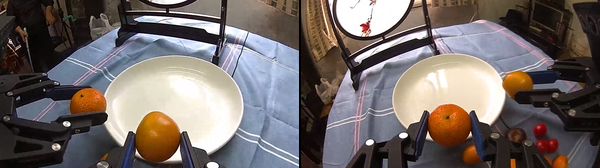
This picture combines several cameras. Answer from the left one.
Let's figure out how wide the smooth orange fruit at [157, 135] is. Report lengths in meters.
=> Just about 0.035 m.
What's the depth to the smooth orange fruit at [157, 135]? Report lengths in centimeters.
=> The depth is 10.4 cm.
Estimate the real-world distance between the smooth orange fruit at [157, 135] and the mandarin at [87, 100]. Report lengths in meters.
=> It comes to 0.094 m.
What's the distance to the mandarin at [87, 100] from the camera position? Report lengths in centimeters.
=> Approximately 15.6 cm.
